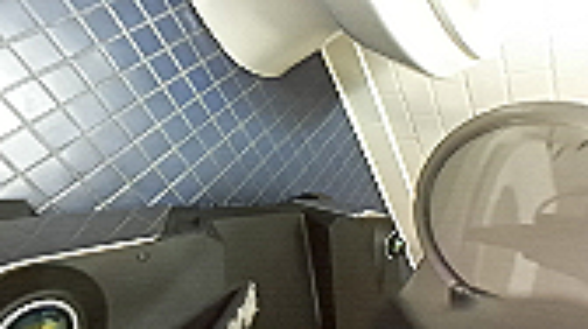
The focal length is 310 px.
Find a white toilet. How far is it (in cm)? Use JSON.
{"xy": [428, 33], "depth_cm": 40.0}
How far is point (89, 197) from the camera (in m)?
0.479
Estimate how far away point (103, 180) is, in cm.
49.2
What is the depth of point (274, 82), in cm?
74.0
